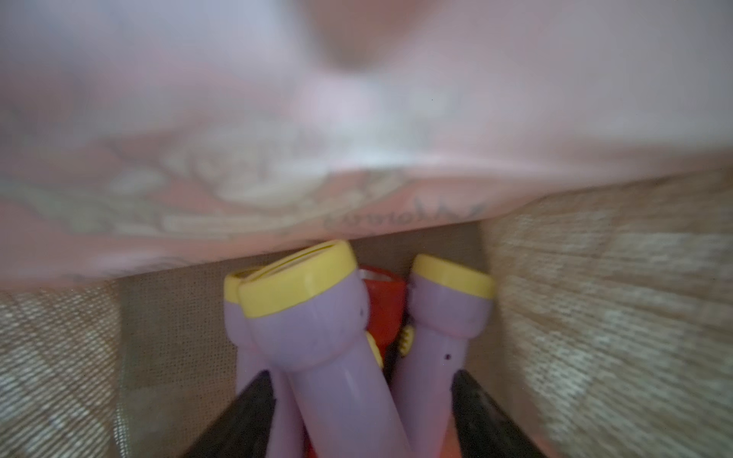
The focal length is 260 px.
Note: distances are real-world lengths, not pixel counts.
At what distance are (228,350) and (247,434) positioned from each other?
0.101m

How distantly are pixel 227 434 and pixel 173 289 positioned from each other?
0.124 meters

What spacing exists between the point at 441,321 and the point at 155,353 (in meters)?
0.171

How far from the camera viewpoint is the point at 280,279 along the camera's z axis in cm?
8.9

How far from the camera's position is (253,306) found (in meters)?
0.091

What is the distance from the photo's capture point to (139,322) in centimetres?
15.6

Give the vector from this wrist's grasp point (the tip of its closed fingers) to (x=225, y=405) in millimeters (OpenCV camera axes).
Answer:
(-85, 49, 64)

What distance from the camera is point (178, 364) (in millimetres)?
157

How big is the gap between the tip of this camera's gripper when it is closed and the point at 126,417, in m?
0.160

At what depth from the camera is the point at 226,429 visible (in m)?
0.066

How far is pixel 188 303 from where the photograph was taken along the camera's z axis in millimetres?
159

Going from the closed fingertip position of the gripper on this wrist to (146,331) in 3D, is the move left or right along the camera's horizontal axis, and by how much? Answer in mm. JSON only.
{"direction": "left", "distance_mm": 131}

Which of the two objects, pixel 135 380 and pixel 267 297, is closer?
pixel 267 297

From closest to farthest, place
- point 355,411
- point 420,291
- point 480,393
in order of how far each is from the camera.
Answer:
1. point 480,393
2. point 355,411
3. point 420,291

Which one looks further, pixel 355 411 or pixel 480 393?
pixel 355 411

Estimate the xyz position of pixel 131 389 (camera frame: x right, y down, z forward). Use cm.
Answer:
(-13.9, 8.8, 15.4)

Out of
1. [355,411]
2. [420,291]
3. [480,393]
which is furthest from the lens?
[420,291]

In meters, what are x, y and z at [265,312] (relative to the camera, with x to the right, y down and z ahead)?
(-0.033, 0.026, 0.089)

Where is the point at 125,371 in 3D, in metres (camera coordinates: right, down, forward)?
(-0.142, 0.078, 0.154)

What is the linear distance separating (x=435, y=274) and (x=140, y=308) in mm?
176

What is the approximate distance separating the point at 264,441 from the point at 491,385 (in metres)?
0.146

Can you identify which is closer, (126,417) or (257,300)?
(257,300)

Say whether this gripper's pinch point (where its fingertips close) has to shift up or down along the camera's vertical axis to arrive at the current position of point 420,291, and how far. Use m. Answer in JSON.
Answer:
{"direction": "up", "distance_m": 0.021}

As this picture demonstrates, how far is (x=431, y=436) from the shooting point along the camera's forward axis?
0.445 ft

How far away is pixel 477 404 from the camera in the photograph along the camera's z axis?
0.074 metres

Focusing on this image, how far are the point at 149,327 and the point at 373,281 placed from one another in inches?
5.54

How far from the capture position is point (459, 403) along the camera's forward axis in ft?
0.281
